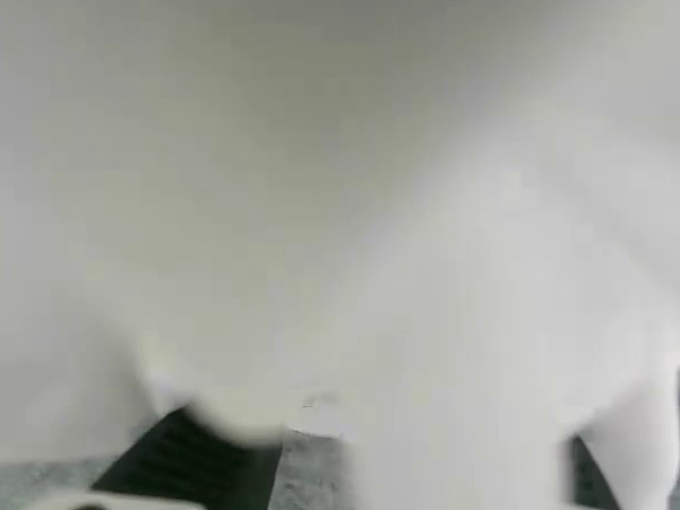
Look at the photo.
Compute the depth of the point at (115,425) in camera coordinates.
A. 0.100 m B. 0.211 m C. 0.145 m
C
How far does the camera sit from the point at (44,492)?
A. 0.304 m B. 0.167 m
B
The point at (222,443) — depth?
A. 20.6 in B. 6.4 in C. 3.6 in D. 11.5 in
C
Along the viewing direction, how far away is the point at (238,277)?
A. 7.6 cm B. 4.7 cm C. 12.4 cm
C
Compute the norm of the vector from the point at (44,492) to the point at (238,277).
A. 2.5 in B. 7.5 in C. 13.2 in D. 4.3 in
D
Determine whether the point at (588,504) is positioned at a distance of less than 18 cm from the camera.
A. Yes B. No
A
